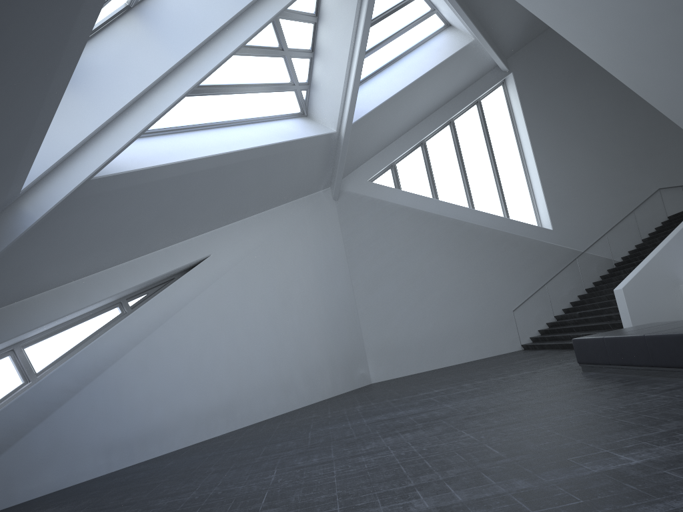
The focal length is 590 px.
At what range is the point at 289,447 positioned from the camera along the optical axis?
8.16m

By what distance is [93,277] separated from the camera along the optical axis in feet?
33.4

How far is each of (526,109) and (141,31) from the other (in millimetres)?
15553

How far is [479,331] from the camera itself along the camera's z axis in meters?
18.6

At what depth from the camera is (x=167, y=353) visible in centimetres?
1076

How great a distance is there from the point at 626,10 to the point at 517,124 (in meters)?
9.84

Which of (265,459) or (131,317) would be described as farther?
(131,317)

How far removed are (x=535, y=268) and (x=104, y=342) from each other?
1446 centimetres

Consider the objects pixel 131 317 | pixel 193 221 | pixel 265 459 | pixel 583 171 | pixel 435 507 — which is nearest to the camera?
pixel 435 507

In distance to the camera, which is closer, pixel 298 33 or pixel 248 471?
pixel 248 471

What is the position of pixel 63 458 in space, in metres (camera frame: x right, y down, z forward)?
(-4.03, 2.93, 8.56)

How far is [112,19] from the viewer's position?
28.3ft

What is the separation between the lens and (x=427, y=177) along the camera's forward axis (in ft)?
65.2

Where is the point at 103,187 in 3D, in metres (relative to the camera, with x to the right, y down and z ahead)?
(-3.75, -1.09, 9.33)

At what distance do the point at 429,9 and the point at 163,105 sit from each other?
11.5 m

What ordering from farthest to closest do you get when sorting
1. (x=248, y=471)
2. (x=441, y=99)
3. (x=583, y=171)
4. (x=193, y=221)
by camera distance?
(x=583, y=171)
(x=441, y=99)
(x=193, y=221)
(x=248, y=471)

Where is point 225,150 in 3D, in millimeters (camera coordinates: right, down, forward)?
(-2364, -2147, 12013)

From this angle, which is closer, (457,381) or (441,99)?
(457,381)

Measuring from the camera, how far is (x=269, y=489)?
18.8 ft

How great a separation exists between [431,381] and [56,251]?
8648mm

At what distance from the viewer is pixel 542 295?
1962cm

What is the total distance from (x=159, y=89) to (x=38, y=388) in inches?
189

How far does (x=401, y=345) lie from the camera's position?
17740 mm
